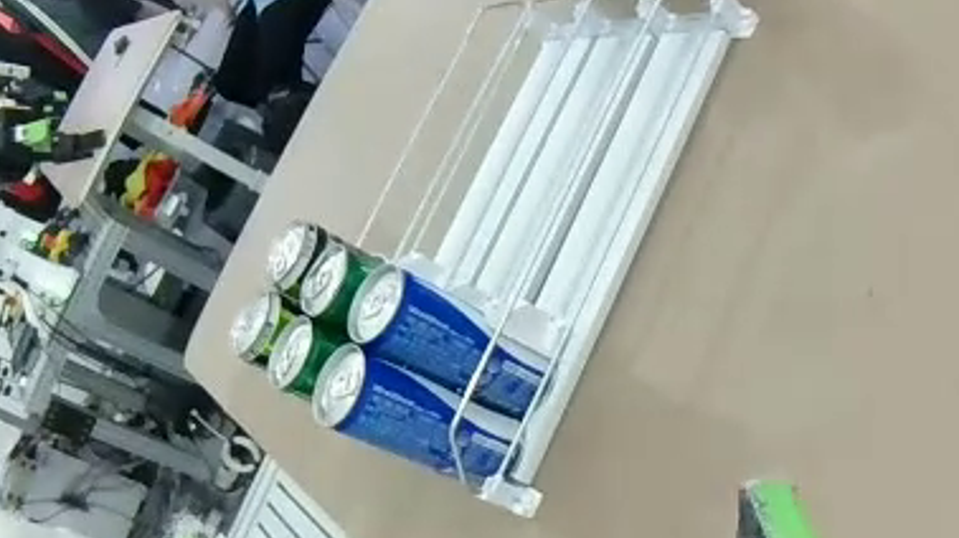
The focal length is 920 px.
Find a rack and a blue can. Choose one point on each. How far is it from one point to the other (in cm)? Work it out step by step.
Rack: at (539, 199), depth ≈ 70.7 cm
Blue can: at (404, 321), depth ≈ 52.7 cm
Offset in the image plane ≈ 11.4 cm
Depth offset = 70.7 − 52.7 = 18.0 cm
Distance = √(offset in the image plane² + depth offset²) = √(11.4² + 18.0²) = 21.3 cm
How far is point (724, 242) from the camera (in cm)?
56.3
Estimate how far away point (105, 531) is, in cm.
321.7
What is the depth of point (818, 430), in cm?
46.1
